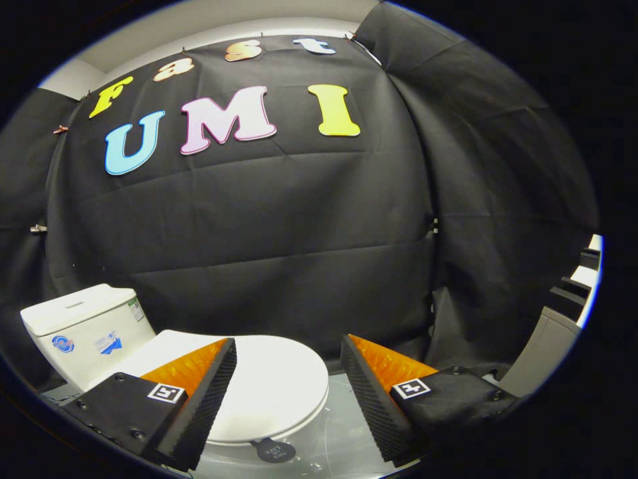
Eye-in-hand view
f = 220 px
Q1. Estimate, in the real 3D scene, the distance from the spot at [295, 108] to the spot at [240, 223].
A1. 0.55 m

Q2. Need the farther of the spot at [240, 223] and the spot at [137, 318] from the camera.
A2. the spot at [240, 223]

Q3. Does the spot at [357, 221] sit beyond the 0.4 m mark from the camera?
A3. yes

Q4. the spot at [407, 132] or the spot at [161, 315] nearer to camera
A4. the spot at [161, 315]

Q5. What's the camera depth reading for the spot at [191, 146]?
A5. 0.63 m

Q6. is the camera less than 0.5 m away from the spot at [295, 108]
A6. no

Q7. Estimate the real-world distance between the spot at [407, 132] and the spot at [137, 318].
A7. 1.20 m

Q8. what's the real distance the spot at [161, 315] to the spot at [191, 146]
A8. 0.75 m

